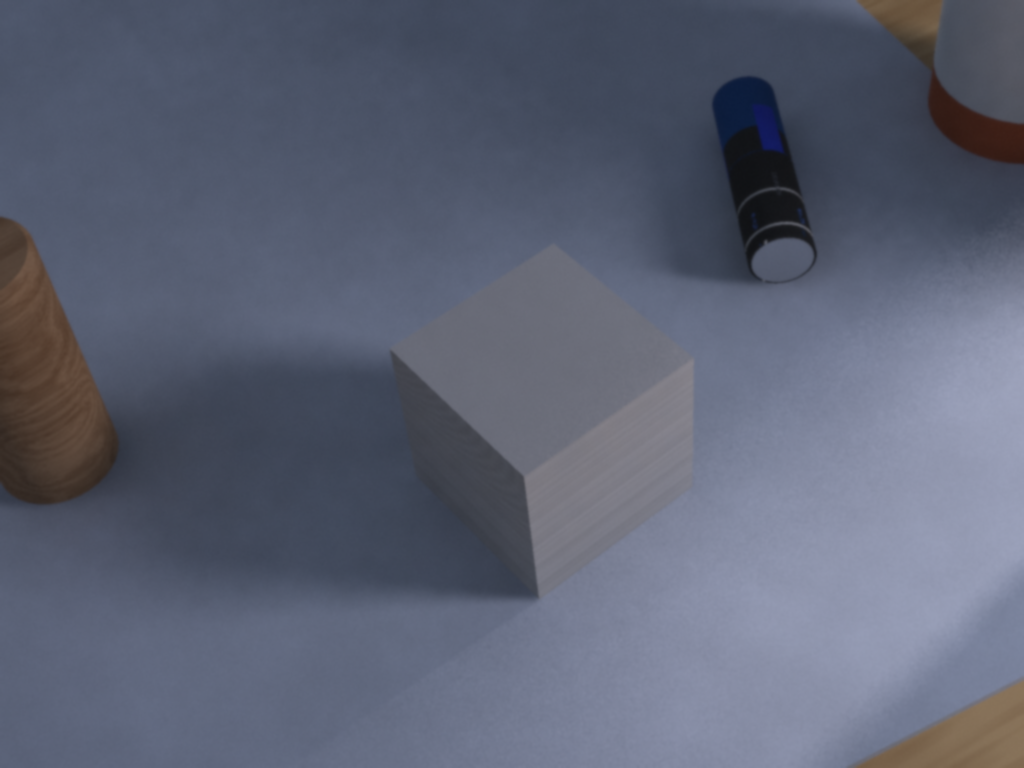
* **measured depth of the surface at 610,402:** 35.2 centimetres.
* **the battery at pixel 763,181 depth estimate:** 43.5 centimetres.
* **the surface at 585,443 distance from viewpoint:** 34.9 centimetres.
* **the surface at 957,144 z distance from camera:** 46.4 centimetres.
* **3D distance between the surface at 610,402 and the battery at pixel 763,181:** 11.2 centimetres.
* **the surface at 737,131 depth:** 45.1 centimetres.
